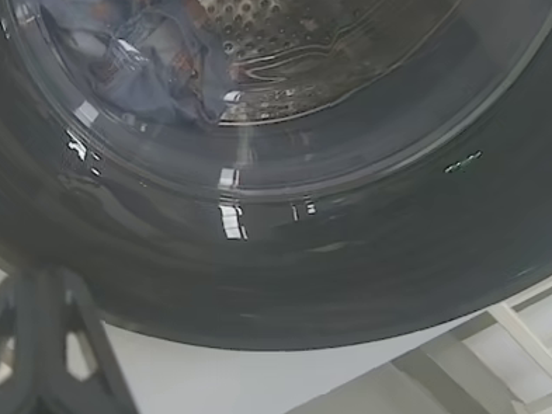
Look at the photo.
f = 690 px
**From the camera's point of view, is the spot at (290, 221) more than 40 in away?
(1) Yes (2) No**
2

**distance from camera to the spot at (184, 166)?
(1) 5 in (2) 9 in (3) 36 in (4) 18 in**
4

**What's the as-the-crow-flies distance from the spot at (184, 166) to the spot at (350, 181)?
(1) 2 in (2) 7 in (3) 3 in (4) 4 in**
4

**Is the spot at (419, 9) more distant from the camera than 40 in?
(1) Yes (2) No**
2

